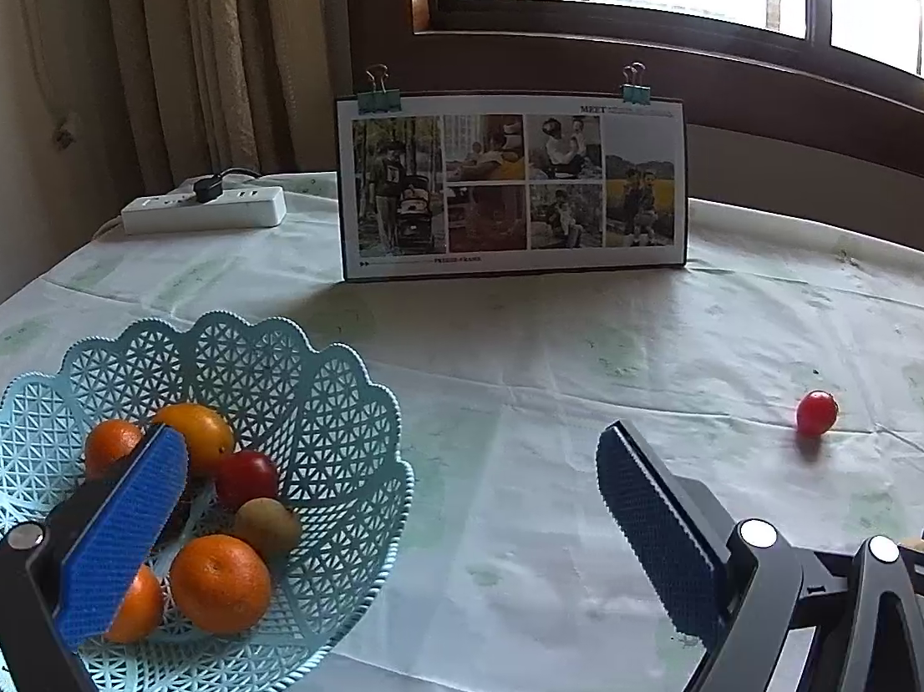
How far is the brown fruit @ <265, 522> away from the white power strip @ <246, 205>?
A: 14.8 inches B: 29.8 inches

A

Figure out whether the blue basket or the clipped photo board is nearer the camera.
A: the clipped photo board B: the blue basket

B

For a 11 inches opening, is the clipped photo board narrow enough?
A: Yes B: No

A

For this image, determine the depth of the brown fruit @ <265, 522>.
A: 3.5 inches B: 32.9 inches C: 7.4 inches D: 15.6 inches

C

